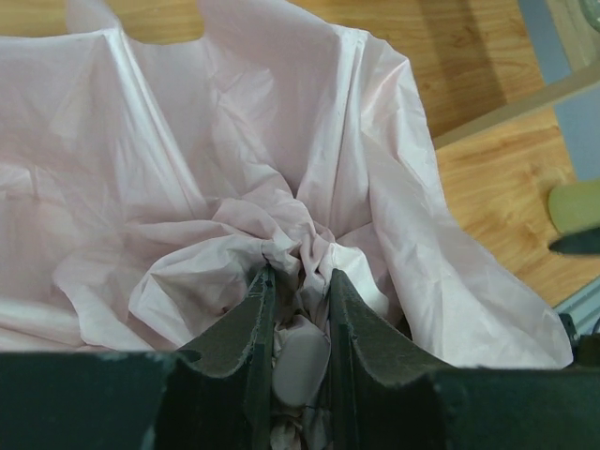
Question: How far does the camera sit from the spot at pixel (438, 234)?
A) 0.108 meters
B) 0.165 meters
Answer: B) 0.165 meters

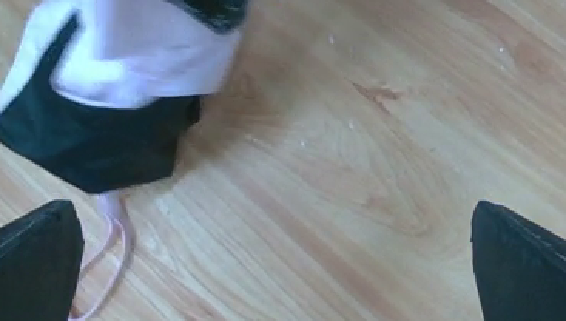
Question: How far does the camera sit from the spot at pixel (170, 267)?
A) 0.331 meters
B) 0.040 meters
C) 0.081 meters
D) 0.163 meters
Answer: A) 0.331 meters

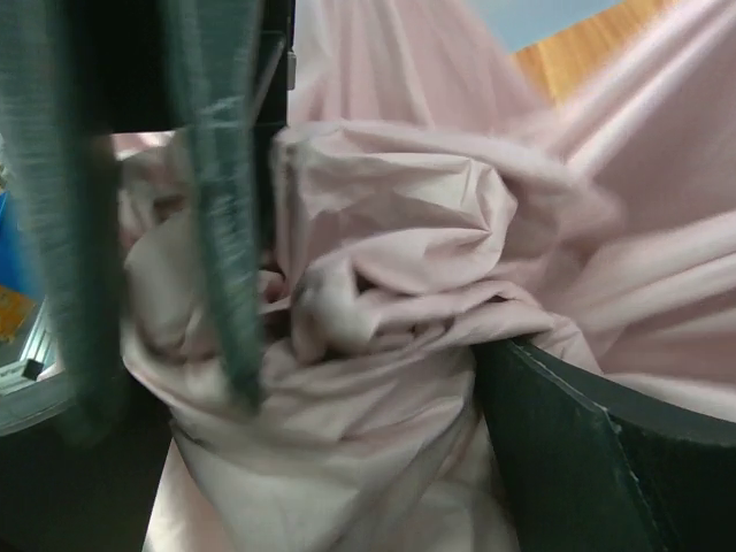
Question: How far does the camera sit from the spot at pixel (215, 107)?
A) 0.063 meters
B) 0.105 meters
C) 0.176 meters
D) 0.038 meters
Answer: A) 0.063 meters

